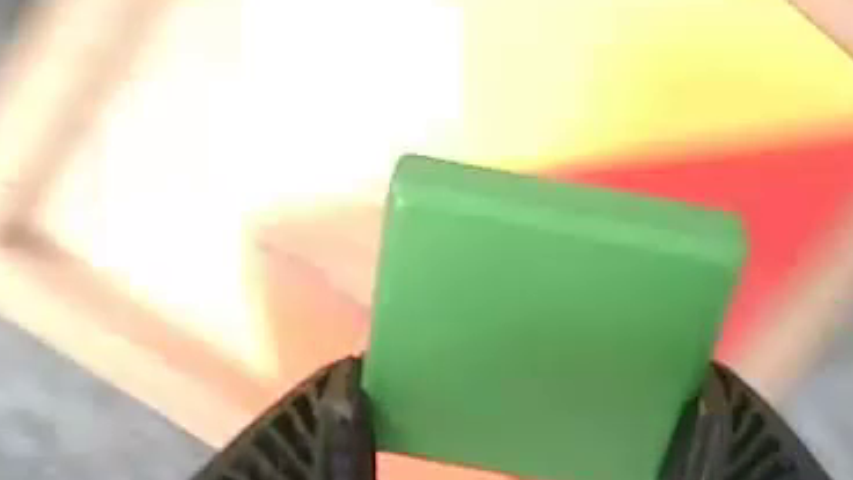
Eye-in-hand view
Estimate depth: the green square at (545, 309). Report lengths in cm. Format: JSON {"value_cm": 11.4}
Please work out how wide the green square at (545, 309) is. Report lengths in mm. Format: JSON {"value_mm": 37}
